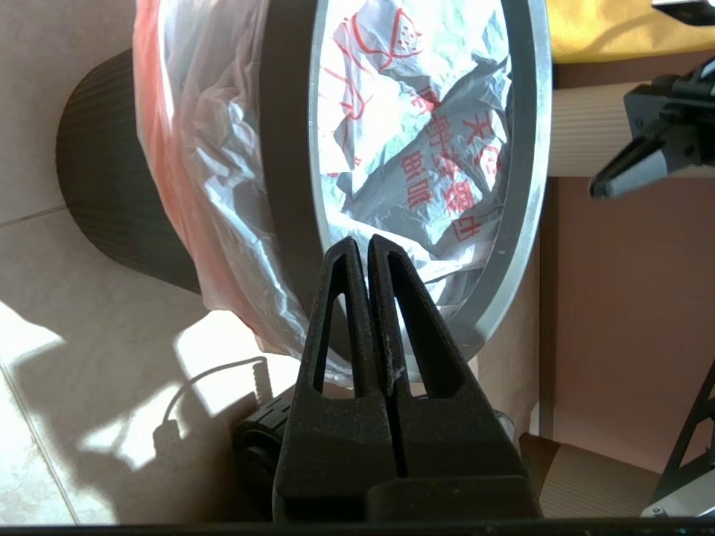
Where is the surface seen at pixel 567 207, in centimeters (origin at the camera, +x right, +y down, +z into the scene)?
(45.5, -13.3, 109.5)

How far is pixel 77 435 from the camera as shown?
390 mm

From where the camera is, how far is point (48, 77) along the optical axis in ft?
1.13

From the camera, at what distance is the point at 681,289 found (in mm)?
1023

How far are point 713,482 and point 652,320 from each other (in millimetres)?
751

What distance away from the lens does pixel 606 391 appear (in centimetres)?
120.4

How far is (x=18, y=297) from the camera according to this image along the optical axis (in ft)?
1.13

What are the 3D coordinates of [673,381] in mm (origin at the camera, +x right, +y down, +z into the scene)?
(686, 249, 1102)

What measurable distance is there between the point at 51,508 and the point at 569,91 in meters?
0.90

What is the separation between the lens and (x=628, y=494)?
1150 millimetres

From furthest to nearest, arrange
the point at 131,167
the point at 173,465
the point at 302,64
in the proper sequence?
the point at 173,465 → the point at 131,167 → the point at 302,64

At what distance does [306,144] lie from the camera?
6.44 inches

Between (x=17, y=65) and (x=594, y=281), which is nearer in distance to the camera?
(x=17, y=65)

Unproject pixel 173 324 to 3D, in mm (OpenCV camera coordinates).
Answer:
(-178, 55, 450)

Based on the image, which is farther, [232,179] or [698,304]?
[698,304]

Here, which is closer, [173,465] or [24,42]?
[24,42]

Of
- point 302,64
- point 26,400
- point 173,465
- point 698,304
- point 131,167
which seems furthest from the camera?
point 698,304

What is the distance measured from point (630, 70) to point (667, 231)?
1.172 feet

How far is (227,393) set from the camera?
51.1cm

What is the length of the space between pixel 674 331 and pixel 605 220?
0.899 feet

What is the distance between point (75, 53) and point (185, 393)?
0.32m

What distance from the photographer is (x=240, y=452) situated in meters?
0.50

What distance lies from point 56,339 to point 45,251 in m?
0.07
